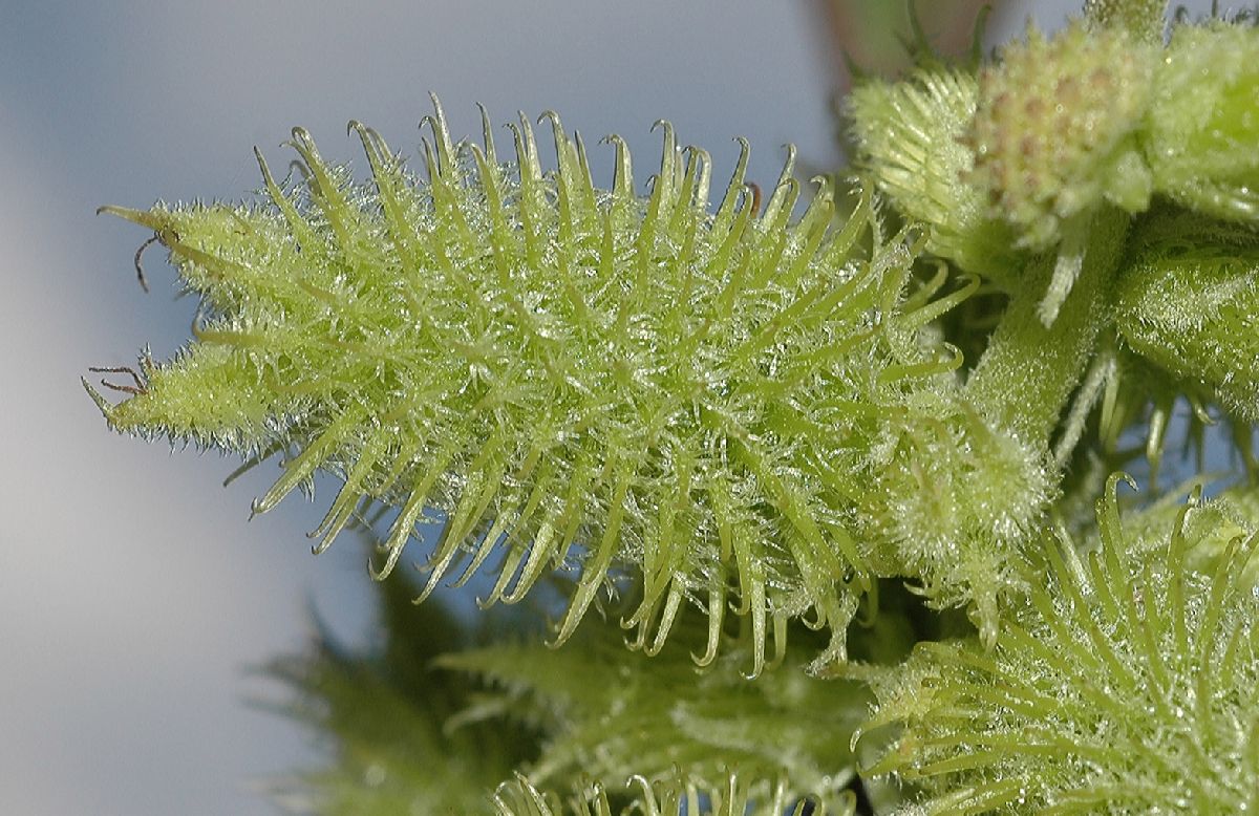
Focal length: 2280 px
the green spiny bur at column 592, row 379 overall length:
1.0 inches
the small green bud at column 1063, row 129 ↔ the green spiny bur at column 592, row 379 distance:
0.5 inches
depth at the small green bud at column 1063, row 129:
2.1 inches
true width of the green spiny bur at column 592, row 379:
0.5 inches
